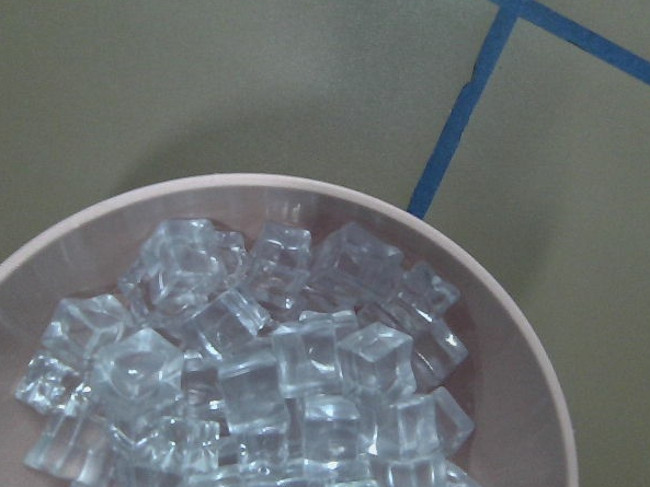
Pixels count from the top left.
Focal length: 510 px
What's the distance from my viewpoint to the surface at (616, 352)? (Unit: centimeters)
Approximately 25.8 cm.
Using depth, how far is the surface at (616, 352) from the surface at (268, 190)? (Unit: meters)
Approximately 0.211 m.
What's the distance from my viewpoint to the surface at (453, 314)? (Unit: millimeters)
Approximately 183 mm.
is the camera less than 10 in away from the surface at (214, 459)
Yes.
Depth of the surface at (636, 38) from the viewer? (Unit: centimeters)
Approximately 24.9 cm.
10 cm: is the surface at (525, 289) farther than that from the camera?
Yes.
